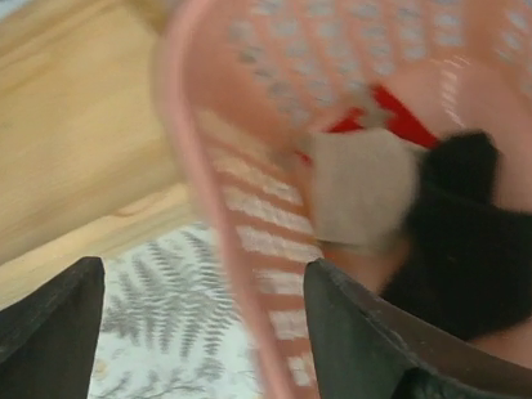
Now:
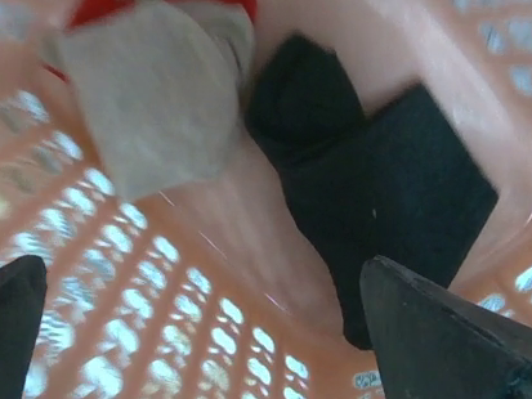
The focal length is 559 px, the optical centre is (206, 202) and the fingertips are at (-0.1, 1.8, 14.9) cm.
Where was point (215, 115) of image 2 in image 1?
[392, 202]
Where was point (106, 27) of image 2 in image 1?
[347, 136]
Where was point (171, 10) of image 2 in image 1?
[390, 136]
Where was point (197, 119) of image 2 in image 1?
[380, 202]
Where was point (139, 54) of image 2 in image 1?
[360, 155]
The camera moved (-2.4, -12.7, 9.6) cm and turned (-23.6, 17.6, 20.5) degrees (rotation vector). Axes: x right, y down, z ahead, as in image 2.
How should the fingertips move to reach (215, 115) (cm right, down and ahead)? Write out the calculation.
Same point in image 1: (392, 202)
Lens distortion: small
Without the rotation = (392, 202) rotated by (23.6, -17.6, -20.5) degrees = (169, -73)
Shift in y = -73 - 115 = -188 px
Pixels from centre = -73 - 202 = -275 px
Depth = (focal length · move down - pixels from centre · move ahead) / shift = (559 · (-12.7) - (-275) · 9.6) / (-188) = (-7099.3 - (-2640)) / (-188) = -4459.3 / (-188) = 23.7 cm
Right of the camera = (x - centre x) · depth / focal length = (215 - 206) · 23.7 / 559 = 0.4 cm
Down from the camera = (y - centre y) · depth / focal length = (115 - 202) · 23.7 / 559 = -3.7 cm
Offset = (right, down, depth) - fingertips = (0.4, -3.7, 23.7) - (-0.1, 1.8, 14.9) = (0.5, -5.5, 8.8) cm
Between the fingers? no
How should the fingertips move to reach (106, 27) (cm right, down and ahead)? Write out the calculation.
Same point in image 1: (347, 136)
Lens distortion: small
Without the rotation = (347, 136) rotated by (23.6, -17.6, -20.5) degrees = (100, -139)
Shift in y = -139 - 27 = -166 px
Pixels from centre = -139 - 202 = -341 px
Depth = (focal length · move down - pixels from centre · move ahead) / shift = (559 · (-12.7) - (-341) · 9.6) / (-166) = (-7099.3 - (-3273.6)) / (-166) = -3825.7 / (-166) = 23.0 cm
Right of the camera = (x - centre x) · depth / focal length = (106 - 206) · 23.0 / 559 = -4.1 cm
Down from the camera = (y - centre y) · depth / focal length = (27 - 202) · 23.0 / 559 = -7.2 cm
Offset = (right, down, depth) - fingertips = (-4.1, -7.2, 23.0) - (-0.1, 1.8, 14.9) = (-4.0, -9.0, 8.1) cm
Between the fingers? no
